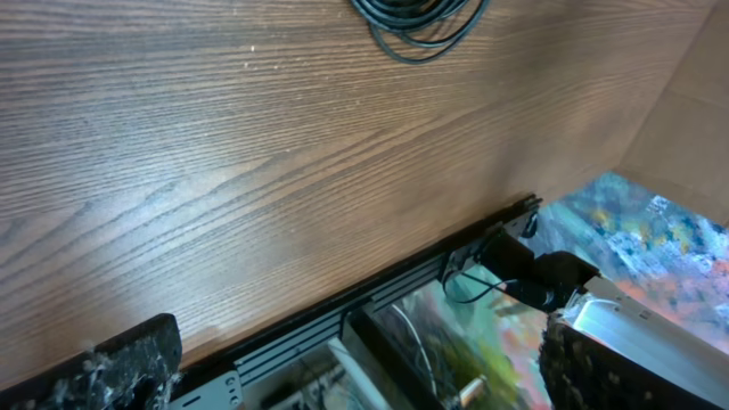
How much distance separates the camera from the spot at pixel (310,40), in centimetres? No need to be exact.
25 cm.
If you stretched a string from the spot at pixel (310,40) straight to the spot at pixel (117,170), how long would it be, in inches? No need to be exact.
6 in.
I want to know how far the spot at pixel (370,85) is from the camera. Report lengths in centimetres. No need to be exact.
30 cm.
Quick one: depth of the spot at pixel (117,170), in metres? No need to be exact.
0.22 m.
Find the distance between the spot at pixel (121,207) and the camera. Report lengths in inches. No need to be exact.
9 in.
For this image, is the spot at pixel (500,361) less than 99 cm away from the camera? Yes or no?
No.
